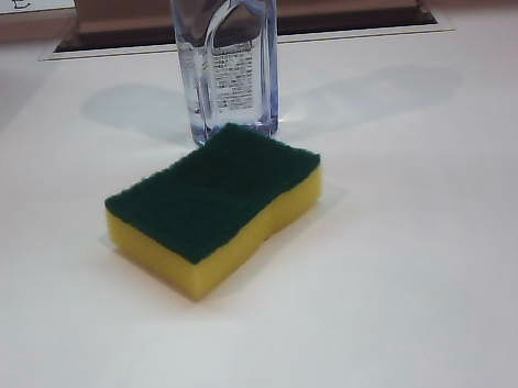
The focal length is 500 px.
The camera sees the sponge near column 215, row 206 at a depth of 26 cm.
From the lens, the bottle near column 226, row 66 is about 30 cm away.
